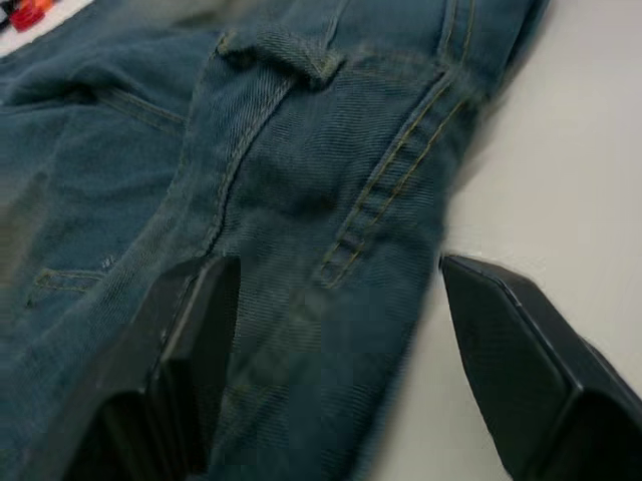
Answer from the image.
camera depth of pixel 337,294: 0.12 metres.
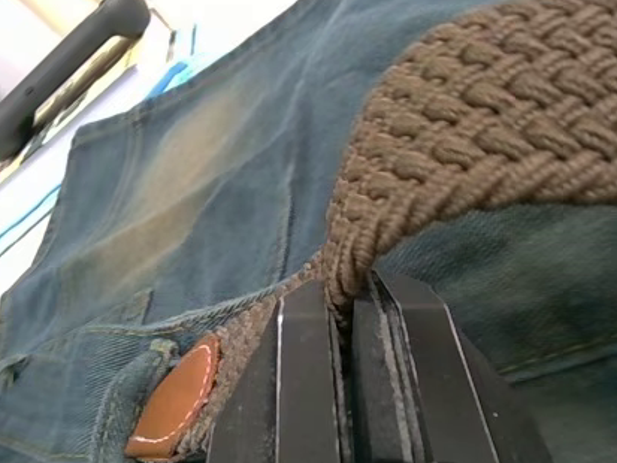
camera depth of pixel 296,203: 0.23 metres.
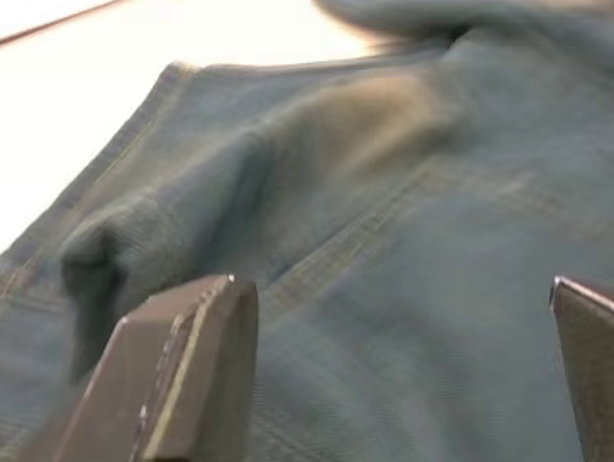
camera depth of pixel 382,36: 0.43 metres.
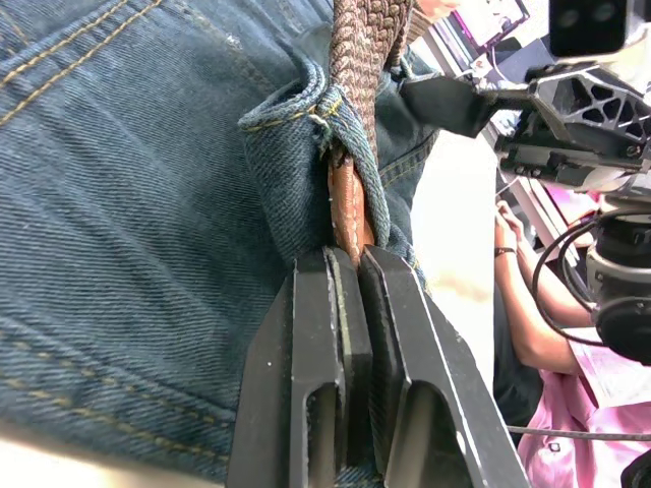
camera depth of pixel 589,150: 0.19 metres.
